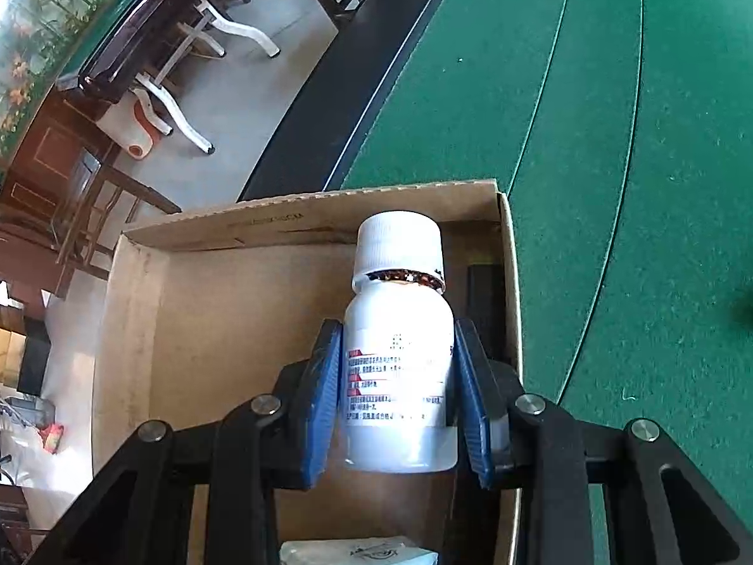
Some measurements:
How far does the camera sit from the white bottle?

Approx. 10 centimeters

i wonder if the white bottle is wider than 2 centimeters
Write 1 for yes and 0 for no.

1

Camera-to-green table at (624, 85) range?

Approx. 16 centimeters

